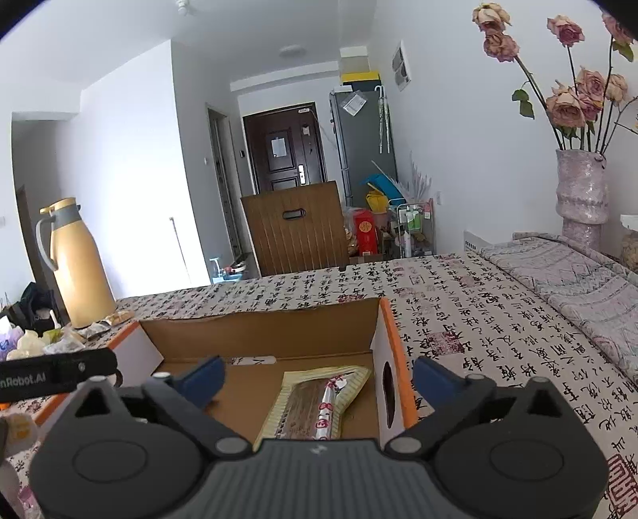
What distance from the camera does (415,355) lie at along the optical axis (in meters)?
0.311

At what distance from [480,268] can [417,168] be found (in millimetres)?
1793

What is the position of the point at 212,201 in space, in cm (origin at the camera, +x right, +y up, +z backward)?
(-116.8, 93.5, -297.3)

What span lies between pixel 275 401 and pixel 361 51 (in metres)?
3.870

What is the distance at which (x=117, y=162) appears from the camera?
2.285m

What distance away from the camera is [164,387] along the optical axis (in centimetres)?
7.6

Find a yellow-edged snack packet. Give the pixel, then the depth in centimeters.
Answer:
[319,399], 24.4 centimeters

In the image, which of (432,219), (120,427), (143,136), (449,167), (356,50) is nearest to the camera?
(120,427)

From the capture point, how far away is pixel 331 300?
0.485 meters

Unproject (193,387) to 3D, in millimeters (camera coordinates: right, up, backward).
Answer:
(-46, -36, -98)

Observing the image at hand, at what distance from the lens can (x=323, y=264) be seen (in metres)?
1.183

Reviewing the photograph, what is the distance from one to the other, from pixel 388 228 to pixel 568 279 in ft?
6.289

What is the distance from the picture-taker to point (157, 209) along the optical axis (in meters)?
2.482

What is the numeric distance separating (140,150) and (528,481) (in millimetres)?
3154

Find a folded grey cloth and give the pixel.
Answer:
(577,279)

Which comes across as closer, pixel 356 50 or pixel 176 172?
pixel 176 172

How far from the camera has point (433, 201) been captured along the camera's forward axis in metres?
1.793

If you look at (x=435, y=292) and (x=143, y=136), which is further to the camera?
(x=143, y=136)

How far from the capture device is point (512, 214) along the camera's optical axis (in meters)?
0.892
